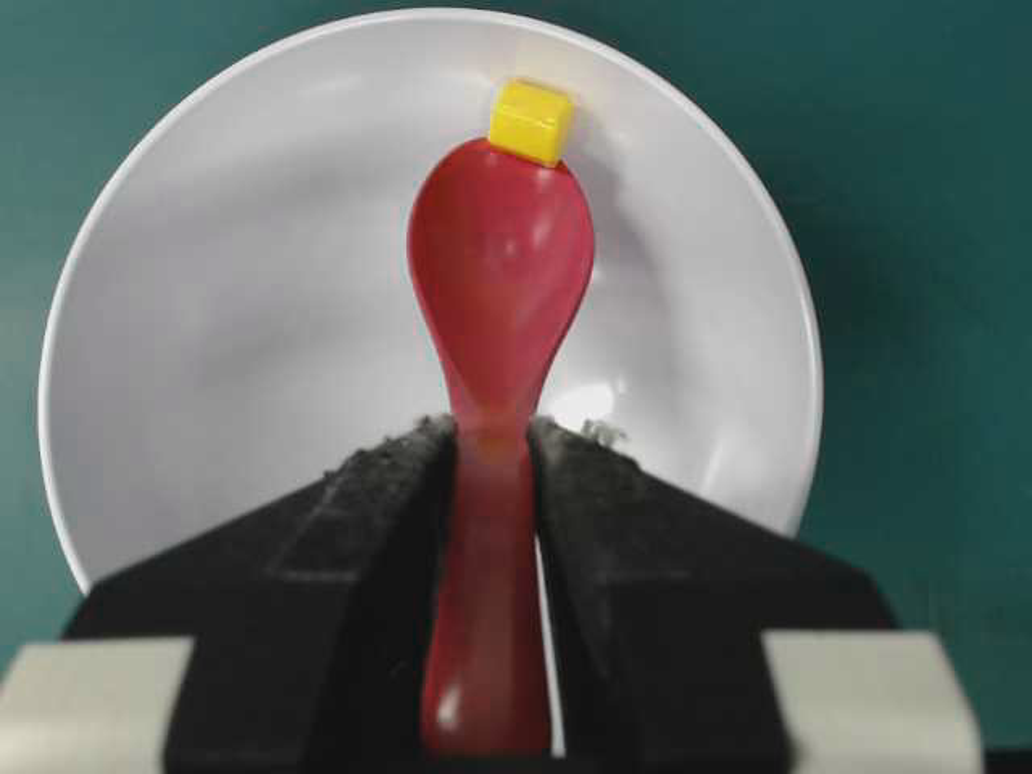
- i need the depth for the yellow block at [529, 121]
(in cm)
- Looks like 19.7 cm.
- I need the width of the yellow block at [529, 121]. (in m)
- Around 0.015 m, I'd say.
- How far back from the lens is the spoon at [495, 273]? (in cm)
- Estimated at 19.0 cm.
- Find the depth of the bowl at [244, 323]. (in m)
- The camera is 0.241 m from the bowl at [244, 323].
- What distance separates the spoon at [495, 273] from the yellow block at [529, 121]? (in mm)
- I'd say 31 mm.
